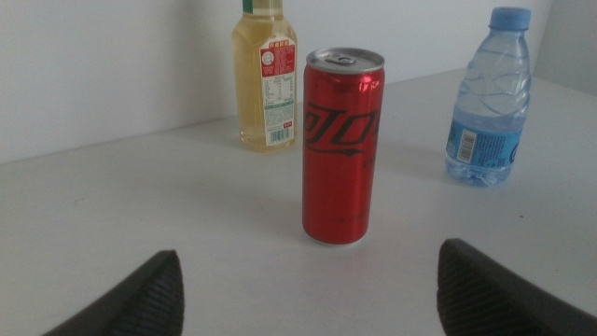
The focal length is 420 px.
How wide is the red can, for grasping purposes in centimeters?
5.4
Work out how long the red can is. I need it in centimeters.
15.2
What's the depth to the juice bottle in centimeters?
44.5
